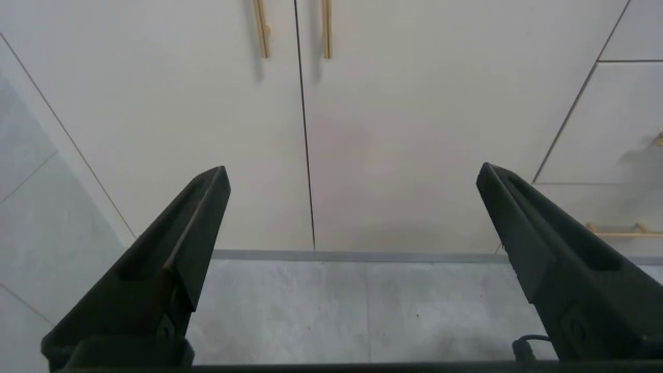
What is the distance between the camera and the cabinet doors at 414,114? Answer in cm. Leave out the unit. -> 51.2
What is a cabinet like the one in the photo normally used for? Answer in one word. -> Storage
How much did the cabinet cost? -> Can't tell from the photo
Tell me how far into the scene the spot at 143,124 sits, measured from the camera. Answer in cm. Leave out the unit. -> 53.8
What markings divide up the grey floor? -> Thin straight lines between tiles
